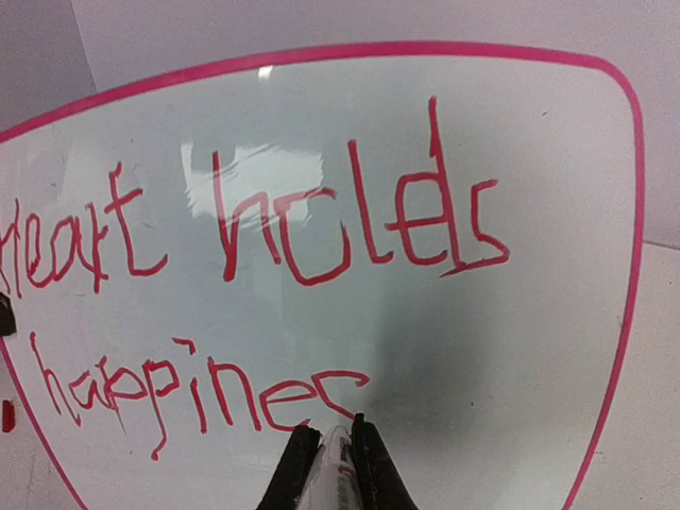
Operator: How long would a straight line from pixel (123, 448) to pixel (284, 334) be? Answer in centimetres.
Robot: 12.9
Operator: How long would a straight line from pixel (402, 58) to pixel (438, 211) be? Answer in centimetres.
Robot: 5.8
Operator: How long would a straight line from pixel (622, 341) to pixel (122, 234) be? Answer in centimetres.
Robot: 23.6
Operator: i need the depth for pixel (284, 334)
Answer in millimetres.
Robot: 143
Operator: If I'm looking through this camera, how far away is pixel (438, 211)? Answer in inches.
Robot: 5.1
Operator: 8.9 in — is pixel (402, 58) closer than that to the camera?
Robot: yes
